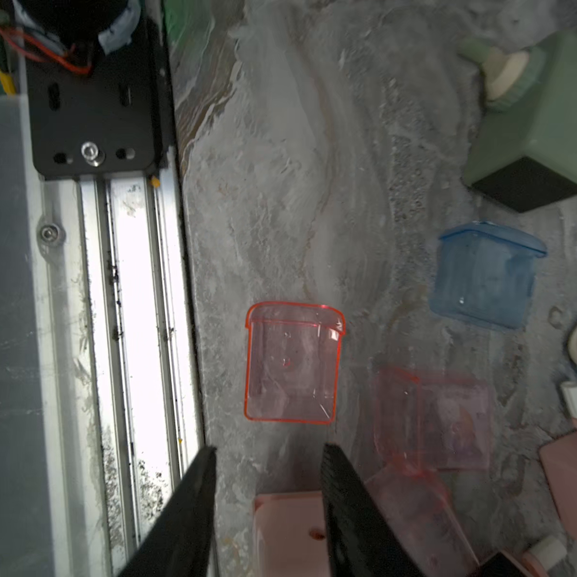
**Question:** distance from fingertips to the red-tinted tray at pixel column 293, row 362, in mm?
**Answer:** 110 millimetres

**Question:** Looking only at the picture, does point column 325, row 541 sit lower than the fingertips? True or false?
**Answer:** True

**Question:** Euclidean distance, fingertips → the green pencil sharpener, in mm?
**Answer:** 219 millimetres

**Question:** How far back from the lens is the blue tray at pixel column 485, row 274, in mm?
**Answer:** 199 millimetres

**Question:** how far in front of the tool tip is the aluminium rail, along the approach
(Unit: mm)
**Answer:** 107 millimetres

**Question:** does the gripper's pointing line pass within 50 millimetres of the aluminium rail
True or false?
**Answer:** False

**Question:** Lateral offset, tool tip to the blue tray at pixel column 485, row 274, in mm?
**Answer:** 130 millimetres right

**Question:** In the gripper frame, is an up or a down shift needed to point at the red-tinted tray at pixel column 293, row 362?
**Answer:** Down

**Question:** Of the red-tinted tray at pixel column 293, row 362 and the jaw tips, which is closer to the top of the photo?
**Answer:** The red-tinted tray at pixel column 293, row 362

